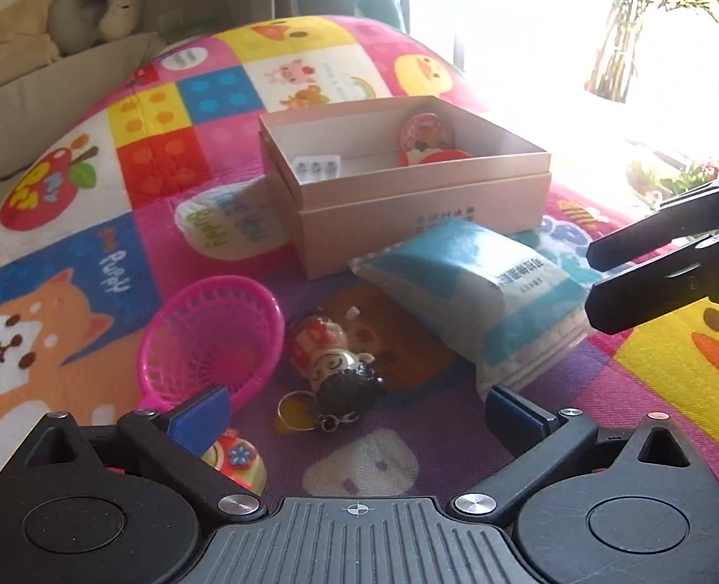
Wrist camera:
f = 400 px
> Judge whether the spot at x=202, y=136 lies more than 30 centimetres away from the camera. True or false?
True
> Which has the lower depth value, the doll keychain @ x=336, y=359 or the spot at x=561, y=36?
The doll keychain @ x=336, y=359
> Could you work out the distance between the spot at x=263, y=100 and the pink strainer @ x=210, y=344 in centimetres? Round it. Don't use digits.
Thirty-nine centimetres
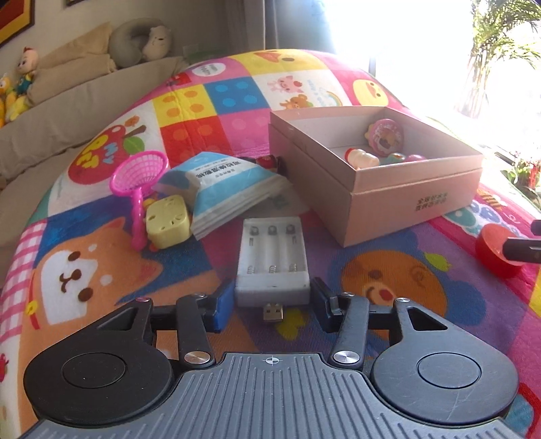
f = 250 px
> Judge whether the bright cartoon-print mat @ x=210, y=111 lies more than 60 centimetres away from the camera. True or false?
False
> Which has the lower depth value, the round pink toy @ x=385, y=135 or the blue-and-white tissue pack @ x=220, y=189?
The blue-and-white tissue pack
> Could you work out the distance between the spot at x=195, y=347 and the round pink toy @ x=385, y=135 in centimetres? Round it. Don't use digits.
Thirty-five centimetres
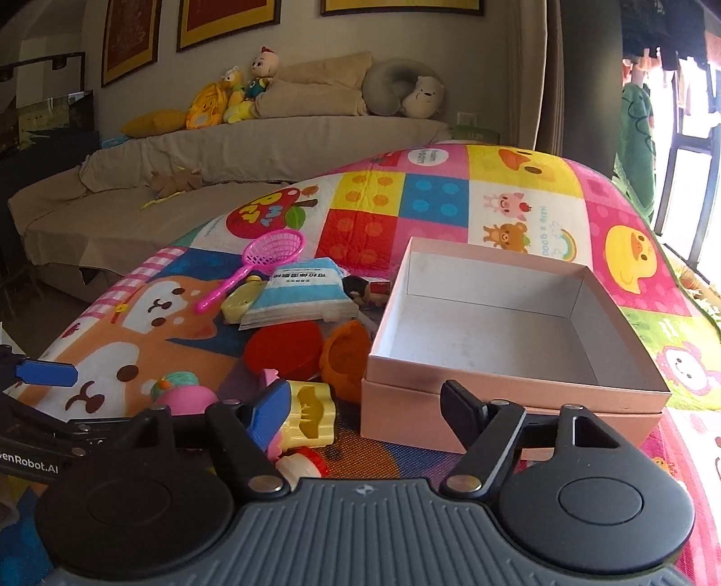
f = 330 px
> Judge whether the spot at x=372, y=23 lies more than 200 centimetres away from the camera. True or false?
False
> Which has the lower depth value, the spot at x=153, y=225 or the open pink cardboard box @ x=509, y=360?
The open pink cardboard box @ x=509, y=360
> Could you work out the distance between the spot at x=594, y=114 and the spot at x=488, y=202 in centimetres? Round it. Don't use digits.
Seventy-seven centimetres
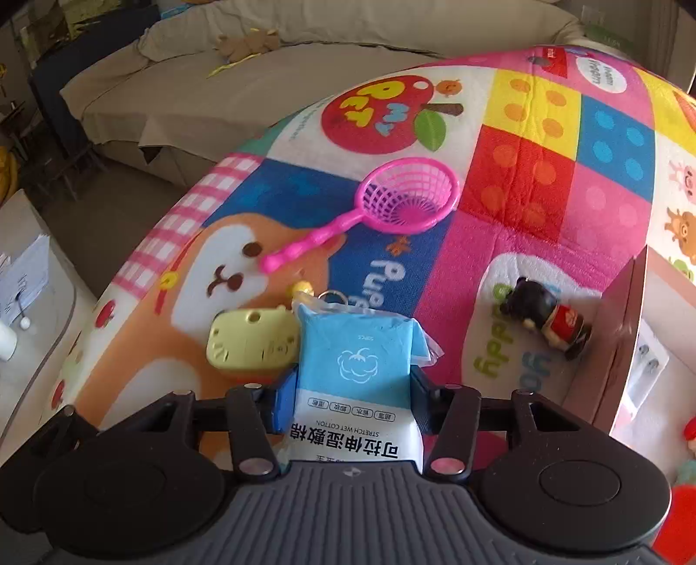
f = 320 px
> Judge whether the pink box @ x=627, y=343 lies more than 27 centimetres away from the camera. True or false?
False
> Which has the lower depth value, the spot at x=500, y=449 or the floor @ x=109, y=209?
The spot at x=500, y=449
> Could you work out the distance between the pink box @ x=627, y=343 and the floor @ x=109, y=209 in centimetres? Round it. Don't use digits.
One hundred sixty-one centimetres
